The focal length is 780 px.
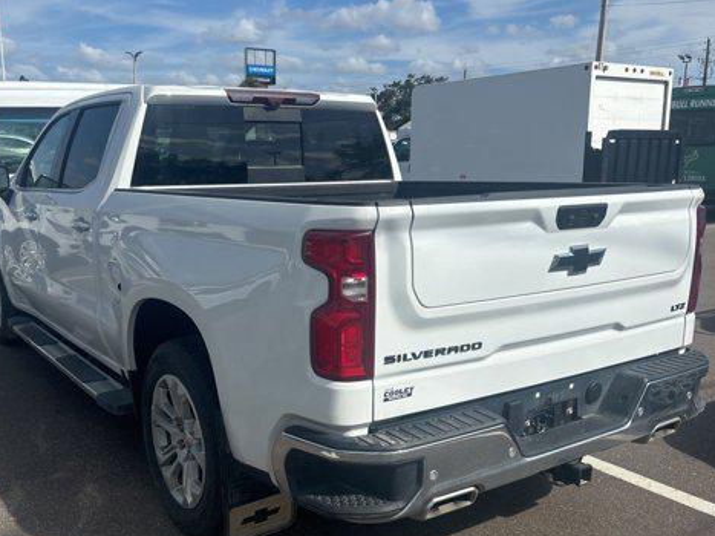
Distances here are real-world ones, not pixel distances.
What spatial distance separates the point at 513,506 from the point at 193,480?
161cm

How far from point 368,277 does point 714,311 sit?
7038mm

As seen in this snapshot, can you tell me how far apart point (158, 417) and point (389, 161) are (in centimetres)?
243

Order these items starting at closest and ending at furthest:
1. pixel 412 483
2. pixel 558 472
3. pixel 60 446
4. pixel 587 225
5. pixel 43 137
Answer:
pixel 412 483 < pixel 587 225 < pixel 558 472 < pixel 60 446 < pixel 43 137

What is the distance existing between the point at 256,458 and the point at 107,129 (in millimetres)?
2360

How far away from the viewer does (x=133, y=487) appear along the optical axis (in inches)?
157

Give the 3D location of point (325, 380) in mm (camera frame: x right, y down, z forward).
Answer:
(-107, 372, 2552)

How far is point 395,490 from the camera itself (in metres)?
2.55

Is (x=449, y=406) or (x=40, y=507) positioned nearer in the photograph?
(x=449, y=406)

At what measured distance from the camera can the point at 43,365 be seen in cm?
615

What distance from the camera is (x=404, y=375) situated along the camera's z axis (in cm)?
267

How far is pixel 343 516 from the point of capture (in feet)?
8.48

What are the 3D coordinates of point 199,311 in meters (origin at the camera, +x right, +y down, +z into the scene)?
(-0.63, 0.18, 3.09)

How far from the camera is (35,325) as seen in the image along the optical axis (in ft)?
18.8

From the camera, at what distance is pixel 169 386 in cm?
347

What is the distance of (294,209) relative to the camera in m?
2.61

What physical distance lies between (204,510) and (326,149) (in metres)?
2.47

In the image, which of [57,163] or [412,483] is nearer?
[412,483]

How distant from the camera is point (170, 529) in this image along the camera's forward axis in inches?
140

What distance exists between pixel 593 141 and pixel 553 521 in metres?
10.7

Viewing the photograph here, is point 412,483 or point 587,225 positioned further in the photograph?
point 587,225

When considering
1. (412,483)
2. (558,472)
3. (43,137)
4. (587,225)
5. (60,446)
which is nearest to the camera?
(412,483)

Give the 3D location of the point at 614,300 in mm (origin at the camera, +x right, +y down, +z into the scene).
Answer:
(1064, 139, 3306)
